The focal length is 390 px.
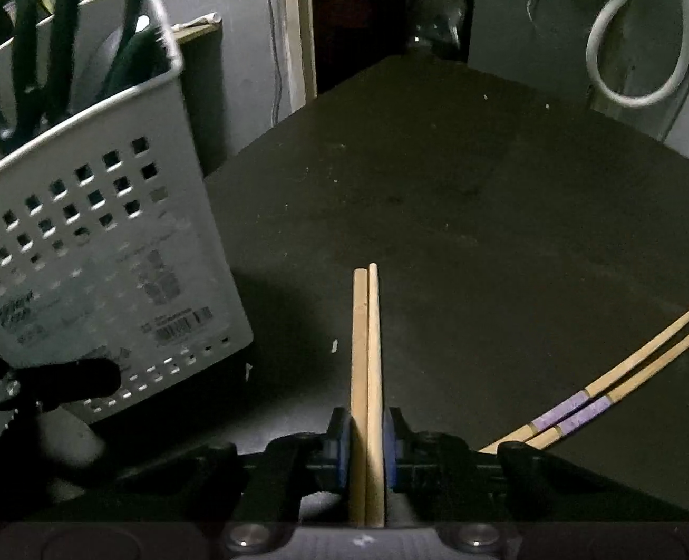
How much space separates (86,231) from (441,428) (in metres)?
0.18

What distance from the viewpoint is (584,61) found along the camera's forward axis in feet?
2.60

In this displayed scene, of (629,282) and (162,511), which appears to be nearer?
(162,511)

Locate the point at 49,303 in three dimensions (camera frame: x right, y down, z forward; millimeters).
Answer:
(-115, 5, 120)

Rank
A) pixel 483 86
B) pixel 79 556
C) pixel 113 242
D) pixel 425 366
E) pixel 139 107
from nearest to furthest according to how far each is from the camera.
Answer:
1. pixel 79 556
2. pixel 139 107
3. pixel 113 242
4. pixel 425 366
5. pixel 483 86

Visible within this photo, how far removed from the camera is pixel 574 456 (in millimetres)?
158

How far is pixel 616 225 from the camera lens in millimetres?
275

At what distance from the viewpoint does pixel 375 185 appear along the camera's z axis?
30.8 centimetres

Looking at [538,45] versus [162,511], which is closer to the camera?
[162,511]

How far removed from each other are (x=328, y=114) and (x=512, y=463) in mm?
405

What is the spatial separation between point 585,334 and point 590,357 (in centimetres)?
1.7

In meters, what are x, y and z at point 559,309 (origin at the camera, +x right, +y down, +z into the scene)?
(0.136, 0.016, 0.220)

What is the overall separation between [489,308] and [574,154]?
0.26m

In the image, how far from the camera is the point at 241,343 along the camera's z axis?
0.20 m

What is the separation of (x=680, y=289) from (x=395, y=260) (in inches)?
9.29

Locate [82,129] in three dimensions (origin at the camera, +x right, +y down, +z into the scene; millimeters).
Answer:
(-82, -49, 96)

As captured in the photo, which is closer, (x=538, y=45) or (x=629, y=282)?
(x=629, y=282)

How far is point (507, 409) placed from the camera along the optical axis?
17.9 cm

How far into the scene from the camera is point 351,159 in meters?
0.34

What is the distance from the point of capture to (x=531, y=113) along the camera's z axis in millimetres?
419

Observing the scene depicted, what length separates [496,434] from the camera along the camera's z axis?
0.17m

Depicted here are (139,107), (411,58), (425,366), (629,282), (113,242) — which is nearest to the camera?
(139,107)

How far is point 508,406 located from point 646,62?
73.9 centimetres
